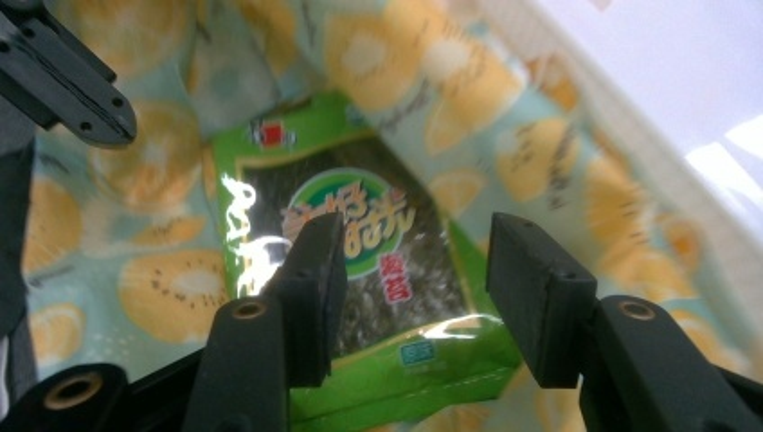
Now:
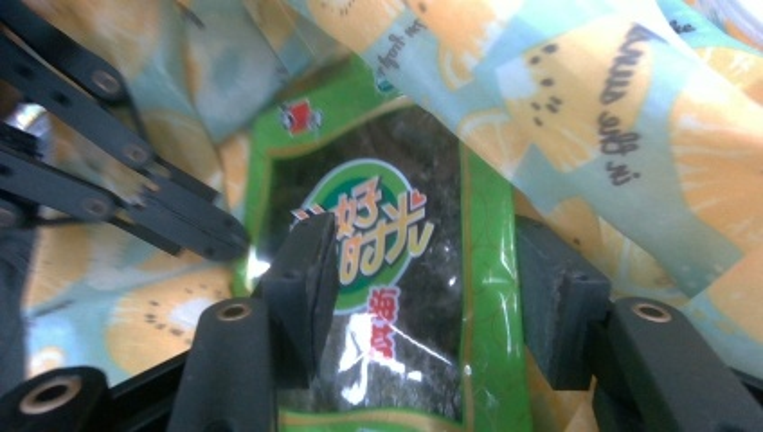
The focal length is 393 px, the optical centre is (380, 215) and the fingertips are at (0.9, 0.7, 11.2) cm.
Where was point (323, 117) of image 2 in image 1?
[296, 137]
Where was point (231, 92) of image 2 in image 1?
[227, 101]
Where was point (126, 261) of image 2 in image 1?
[119, 236]
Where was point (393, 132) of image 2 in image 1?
[365, 150]
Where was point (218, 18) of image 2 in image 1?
[225, 37]
